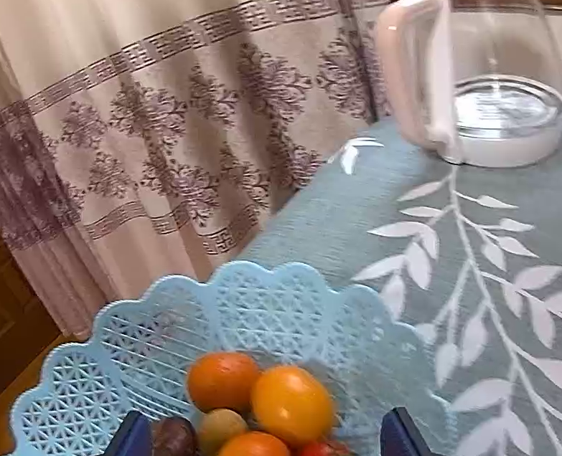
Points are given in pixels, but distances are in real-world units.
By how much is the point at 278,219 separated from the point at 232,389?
19.0 cm

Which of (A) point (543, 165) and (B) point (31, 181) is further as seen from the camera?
(B) point (31, 181)

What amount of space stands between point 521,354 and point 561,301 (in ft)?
0.159

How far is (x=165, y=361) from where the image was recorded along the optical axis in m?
0.249

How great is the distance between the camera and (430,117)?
0.369 m

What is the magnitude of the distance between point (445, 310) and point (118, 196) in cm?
109.2

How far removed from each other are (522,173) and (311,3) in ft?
1.199

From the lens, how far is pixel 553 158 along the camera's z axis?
0.349 metres

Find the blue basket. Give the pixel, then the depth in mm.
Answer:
(156,347), 250 mm

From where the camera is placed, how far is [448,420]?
0.144 m

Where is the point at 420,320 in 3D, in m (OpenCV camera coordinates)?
(0.083, 0.053, 0.249)

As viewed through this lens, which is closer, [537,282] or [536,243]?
[537,282]

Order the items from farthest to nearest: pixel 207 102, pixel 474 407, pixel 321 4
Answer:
pixel 207 102 > pixel 321 4 > pixel 474 407

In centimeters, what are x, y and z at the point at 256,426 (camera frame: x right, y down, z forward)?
(-1.2, 10.0, 20.7)

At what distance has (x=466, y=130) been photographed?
0.370 m

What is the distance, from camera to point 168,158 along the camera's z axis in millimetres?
801

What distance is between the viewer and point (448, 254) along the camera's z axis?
0.287 meters

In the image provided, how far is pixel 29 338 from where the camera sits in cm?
158.4
